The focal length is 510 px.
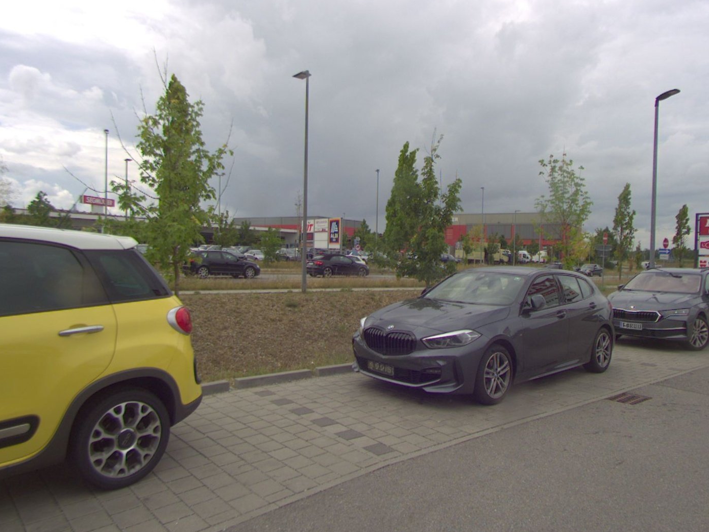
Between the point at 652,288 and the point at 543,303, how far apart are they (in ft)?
18.5

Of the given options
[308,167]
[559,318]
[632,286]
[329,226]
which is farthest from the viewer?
[329,226]

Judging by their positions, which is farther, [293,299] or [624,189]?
[624,189]

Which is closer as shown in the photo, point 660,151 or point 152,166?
point 152,166

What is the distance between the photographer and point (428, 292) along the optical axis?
22.4 feet

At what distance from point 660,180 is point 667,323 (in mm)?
6210

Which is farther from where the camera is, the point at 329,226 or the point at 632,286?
the point at 329,226

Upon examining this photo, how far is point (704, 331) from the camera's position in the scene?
9188 millimetres

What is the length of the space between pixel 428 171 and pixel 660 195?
20.6ft

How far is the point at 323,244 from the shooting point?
49327mm

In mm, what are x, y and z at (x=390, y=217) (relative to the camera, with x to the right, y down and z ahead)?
(1769, -2274, 24495)

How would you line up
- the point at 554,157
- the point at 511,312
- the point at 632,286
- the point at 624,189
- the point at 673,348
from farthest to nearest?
1. the point at 624,189
2. the point at 554,157
3. the point at 632,286
4. the point at 673,348
5. the point at 511,312

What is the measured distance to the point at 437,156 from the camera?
14032 mm

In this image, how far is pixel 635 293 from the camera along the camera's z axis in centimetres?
958

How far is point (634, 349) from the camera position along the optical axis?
29.5 feet

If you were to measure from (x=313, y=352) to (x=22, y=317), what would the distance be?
10.8 metres

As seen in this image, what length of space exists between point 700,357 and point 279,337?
30.8ft

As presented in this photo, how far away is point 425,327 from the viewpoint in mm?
5279

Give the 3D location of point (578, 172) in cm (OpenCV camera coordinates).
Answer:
(798, -319, 1795)

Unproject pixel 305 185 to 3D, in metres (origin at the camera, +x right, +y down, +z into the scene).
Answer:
(-1.61, -2.58, 16.76)

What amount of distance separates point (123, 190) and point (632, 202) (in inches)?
1452

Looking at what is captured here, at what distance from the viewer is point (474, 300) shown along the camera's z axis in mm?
6109

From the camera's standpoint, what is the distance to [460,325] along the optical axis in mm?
5222
